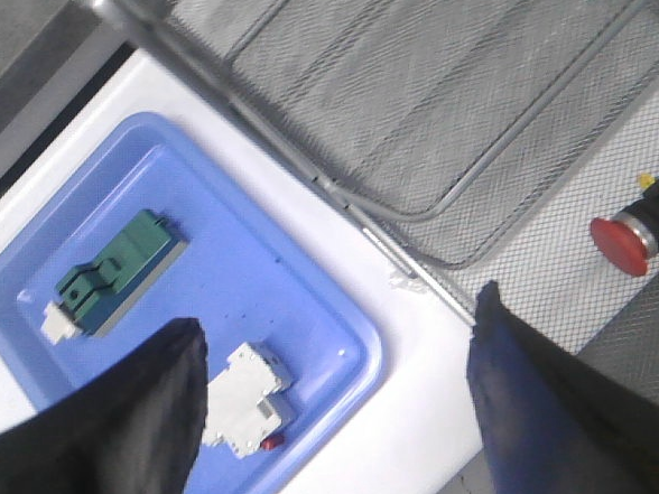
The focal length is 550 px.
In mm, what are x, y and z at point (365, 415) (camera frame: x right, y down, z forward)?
(28, 129, 430)

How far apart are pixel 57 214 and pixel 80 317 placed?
109 millimetres

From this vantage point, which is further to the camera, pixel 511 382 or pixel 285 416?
pixel 285 416

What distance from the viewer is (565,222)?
1.332 feet

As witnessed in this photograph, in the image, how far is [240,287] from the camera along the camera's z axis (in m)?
0.472

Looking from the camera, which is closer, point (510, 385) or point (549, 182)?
point (510, 385)

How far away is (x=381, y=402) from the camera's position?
1.404 feet

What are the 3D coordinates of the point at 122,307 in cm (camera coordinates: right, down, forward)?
(-18.1, 5.3, 49.0)

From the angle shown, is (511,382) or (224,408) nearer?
(511,382)

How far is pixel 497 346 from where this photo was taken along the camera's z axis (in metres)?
0.100

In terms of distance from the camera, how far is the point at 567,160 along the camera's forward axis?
0.407m

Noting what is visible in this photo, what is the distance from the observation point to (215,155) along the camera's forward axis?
0.504 meters

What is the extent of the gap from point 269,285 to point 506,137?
249 mm

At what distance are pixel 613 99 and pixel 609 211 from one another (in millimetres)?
84

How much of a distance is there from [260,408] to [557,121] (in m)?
0.309

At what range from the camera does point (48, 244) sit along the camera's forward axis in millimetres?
522

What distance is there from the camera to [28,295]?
53.5 cm
